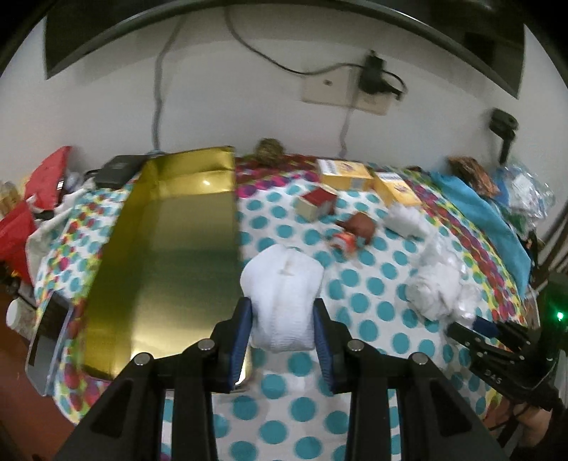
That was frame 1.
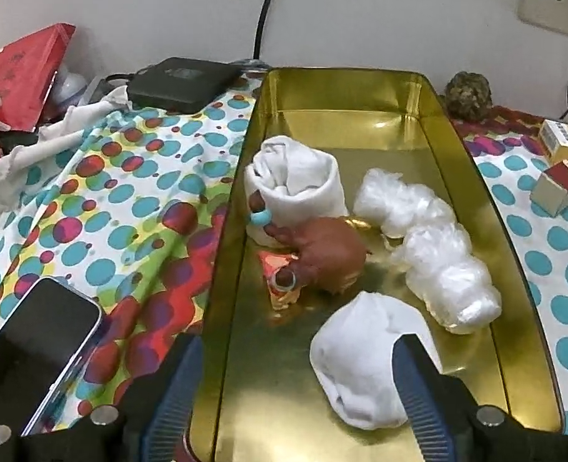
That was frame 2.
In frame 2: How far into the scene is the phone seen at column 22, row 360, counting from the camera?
From the lens, the phone seen at column 22, row 360 is about 18.7 centimetres away.

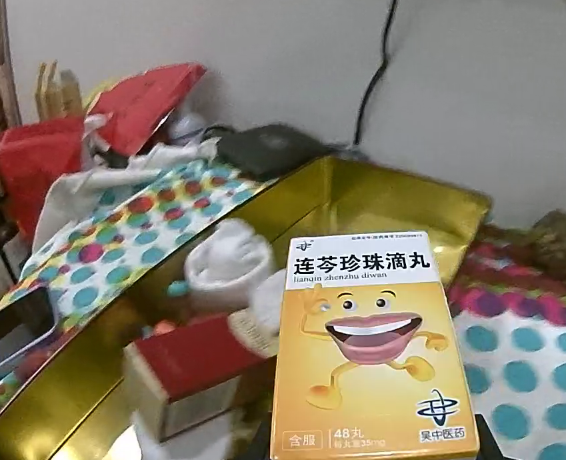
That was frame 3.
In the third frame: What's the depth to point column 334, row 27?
The estimated depth of point column 334, row 27 from the camera is 42.6 centimetres.

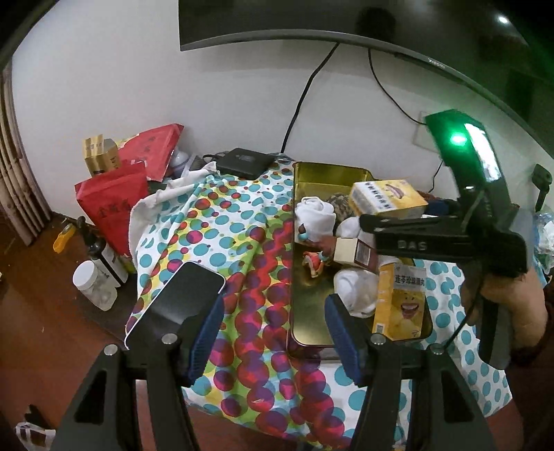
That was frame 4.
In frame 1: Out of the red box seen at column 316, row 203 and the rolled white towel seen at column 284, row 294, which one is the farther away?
As for the red box seen at column 316, row 203 and the rolled white towel seen at column 284, row 294, the farther away is the red box.

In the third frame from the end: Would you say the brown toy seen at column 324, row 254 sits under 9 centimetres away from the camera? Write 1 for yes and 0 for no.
0

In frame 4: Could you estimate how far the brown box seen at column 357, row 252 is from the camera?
Relative to the camera, the brown box seen at column 357, row 252 sits at a depth of 22.0 centimetres.

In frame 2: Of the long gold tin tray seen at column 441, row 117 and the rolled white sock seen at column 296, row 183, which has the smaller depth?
In the comparison between the long gold tin tray seen at column 441, row 117 and the rolled white sock seen at column 296, row 183, the closer to the camera is the rolled white sock.

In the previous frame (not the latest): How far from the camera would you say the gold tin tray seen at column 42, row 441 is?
Looking through the camera, the gold tin tray seen at column 42, row 441 is about 17.4 centimetres away.

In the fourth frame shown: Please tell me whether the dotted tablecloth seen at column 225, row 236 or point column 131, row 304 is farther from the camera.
Out of the dotted tablecloth seen at column 225, row 236 and point column 131, row 304, the one further from the camera is point column 131, row 304.

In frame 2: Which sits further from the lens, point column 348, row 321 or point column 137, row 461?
Comparing point column 348, row 321 and point column 137, row 461, the more distant object is point column 348, row 321.

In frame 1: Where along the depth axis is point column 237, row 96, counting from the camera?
From the lens, point column 237, row 96 is about 32.4 centimetres away.

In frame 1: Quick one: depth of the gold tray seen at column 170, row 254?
From the lens, the gold tray seen at column 170, row 254 is about 24.2 centimetres away.

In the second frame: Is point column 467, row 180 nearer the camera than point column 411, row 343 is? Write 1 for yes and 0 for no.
0

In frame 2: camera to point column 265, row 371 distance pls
From the lens, point column 265, row 371 is about 19.3 centimetres away.

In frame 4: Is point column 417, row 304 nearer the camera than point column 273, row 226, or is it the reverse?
From the camera's viewpoint, the closer of point column 417, row 304 and point column 273, row 226 is point column 417, row 304.

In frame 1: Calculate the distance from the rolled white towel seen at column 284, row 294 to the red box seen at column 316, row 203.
The vector from the rolled white towel seen at column 284, row 294 to the red box seen at column 316, row 203 has a length of 18.1 centimetres.

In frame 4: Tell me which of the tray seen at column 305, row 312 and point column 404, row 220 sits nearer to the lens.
Of point column 404, row 220 and the tray seen at column 305, row 312, the one nearer the lens is point column 404, row 220.

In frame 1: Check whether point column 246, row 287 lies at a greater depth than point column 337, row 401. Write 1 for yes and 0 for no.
0

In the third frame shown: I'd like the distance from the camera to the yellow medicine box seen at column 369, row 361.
The yellow medicine box seen at column 369, row 361 is at a depth of 10.2 centimetres.

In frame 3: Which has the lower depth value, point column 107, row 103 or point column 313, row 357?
Comparing point column 107, row 103 with point column 313, row 357, the nearer to the camera is point column 313, row 357.

